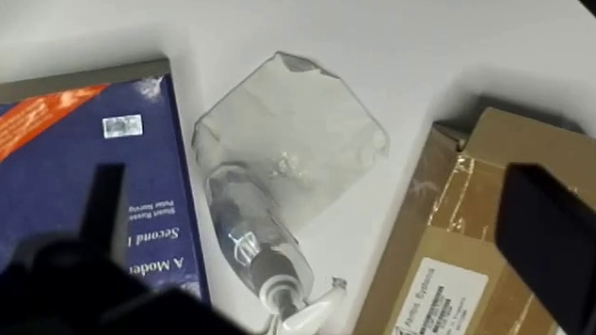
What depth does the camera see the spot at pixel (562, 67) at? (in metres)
About 0.576 metres.
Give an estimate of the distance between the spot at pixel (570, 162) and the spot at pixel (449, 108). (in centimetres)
About 9.1 centimetres.
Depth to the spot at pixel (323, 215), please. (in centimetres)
About 56.8 centimetres.
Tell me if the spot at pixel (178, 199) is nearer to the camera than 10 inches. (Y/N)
N.
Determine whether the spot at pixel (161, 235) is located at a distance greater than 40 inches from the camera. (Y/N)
N.
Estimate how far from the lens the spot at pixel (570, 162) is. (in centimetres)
About 54.0 centimetres.
